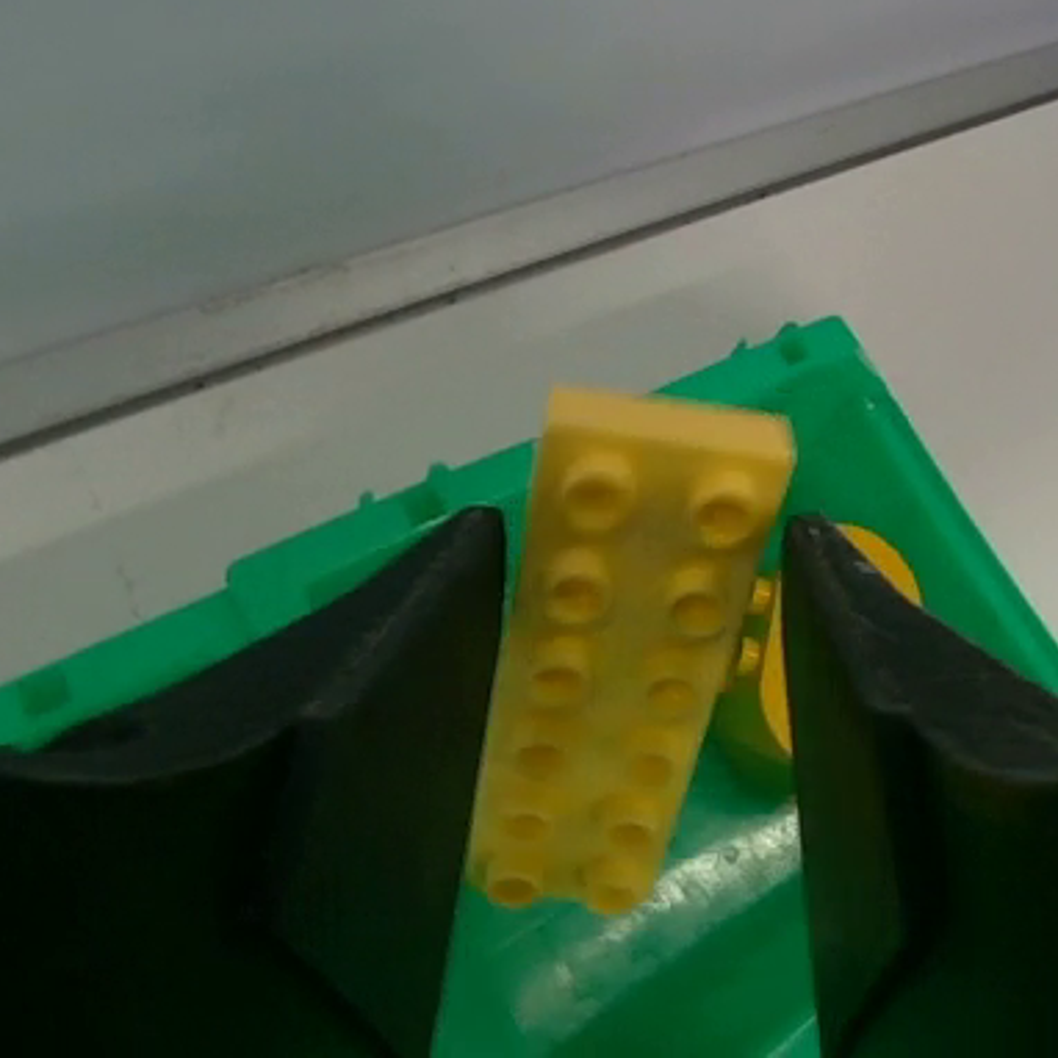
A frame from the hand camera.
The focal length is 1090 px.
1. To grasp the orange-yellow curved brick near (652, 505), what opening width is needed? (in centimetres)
Approximately 3 cm.
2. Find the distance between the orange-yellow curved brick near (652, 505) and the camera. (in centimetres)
14 cm or so.
